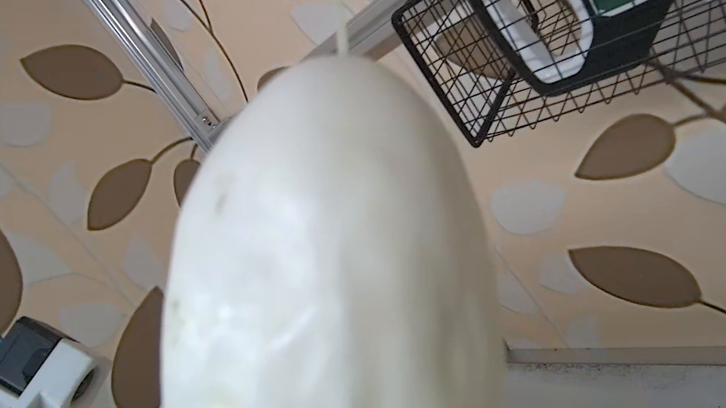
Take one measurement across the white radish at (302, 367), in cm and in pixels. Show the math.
True size ~ 4.8 cm
Edge pixels: (162, 367), (502, 367)
Apparent size = 502 - 162 = 340 px
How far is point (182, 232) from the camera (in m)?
0.073
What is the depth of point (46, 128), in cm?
61.0
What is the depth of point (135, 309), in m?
0.635
